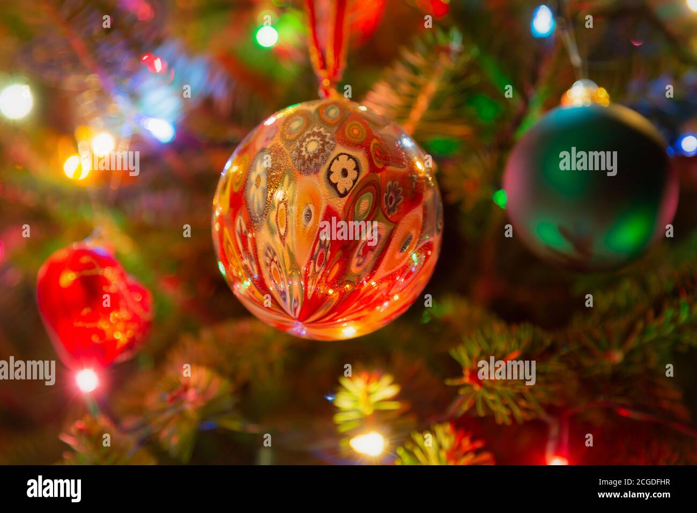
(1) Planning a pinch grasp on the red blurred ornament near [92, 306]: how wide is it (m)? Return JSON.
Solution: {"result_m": 0.041}
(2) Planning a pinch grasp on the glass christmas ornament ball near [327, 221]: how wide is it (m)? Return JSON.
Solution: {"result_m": 0.070}
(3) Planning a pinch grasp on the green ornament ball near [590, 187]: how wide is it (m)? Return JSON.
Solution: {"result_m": 0.055}
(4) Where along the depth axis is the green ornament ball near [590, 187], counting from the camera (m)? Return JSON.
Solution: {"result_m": 0.258}
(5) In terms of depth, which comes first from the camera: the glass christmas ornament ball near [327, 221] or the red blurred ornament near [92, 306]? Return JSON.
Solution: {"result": "glass christmas ornament ball"}
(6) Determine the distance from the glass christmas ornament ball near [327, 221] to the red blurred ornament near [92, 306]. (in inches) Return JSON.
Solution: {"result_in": 5.0}
